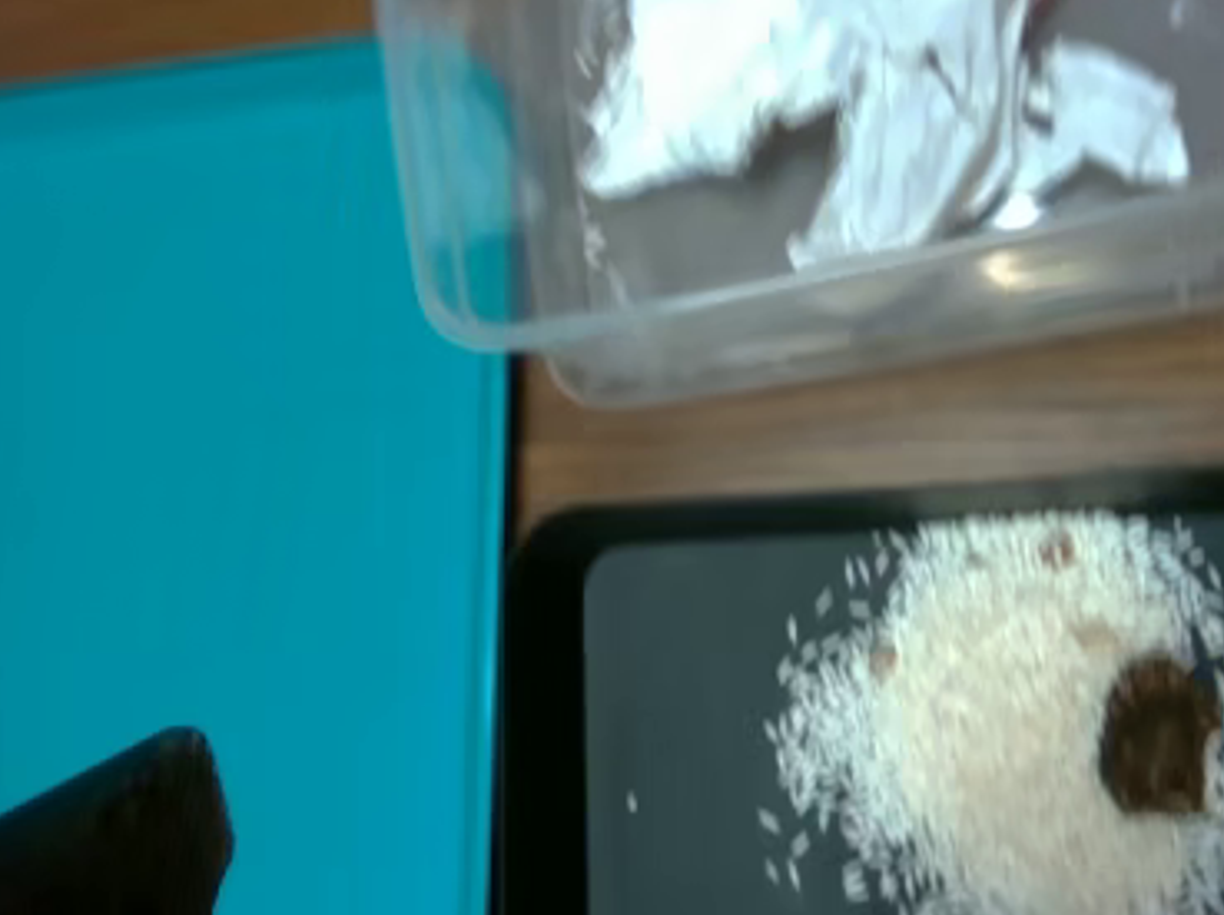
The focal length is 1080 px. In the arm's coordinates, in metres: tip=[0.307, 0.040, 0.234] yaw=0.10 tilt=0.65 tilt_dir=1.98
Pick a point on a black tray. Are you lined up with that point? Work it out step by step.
Black tray: at (658, 588)
Going straight down, the gripper lands at: (915, 656)
Error right in the picture ~ -0.082 m
Error up in the picture ~ 0.020 m
Picture right, in the arm's axes = (cos(yaw), sin(yaw)) = (cos(0.10), sin(0.10)) = (0.995, 0.100)
Picture up, in the arm's axes = (-sin(yaw), cos(yaw)) = (-0.100, 0.995)
Move = error right * picture right + error up * picture up = -0.082 * (0.995, 0.100) + 0.020 * (-0.100, 0.995) = (-0.084, 0.012) m
Target = tip + move = (0.307, 0.040) + (-0.084, 0.012) = (0.223, 0.052) m
Distance to move = sqrt((-0.084)**2 + 0.012**2) = 0.085 m
Lined up (within 0.02 m)? 0.085 >= 0.02, so no
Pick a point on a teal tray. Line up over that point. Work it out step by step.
Teal tray: at (157, 472)
Going straight down, the gripper lands at: (915, 656)
Error right in the picture ~ -0.282 m
Error up in the picture ~ 0.062 m
Picture right, in the arm's axes = (cos(yaw), sin(yaw)) = (cos(0.10), sin(0.10)) = (0.995, 0.100)
Picture up, in the arm's axes = (-sin(yaw), cos(yaw)) = (-0.100, 0.995)
Move = error right * picture right + error up * picture up = -0.282 * (0.995, 0.100) + 0.062 * (-0.100, 0.995) = (-0.287, 0.033) m
Target = tip + move = (0.307, 0.040) + (-0.287, 0.033) = (0.020, 0.073) m
Distance to move = sqrt((-0.287)**2 + 0.033**2) = 0.289 m
Lined up before the move (within 0.02 m)? 0.289 >= 0.02, so no
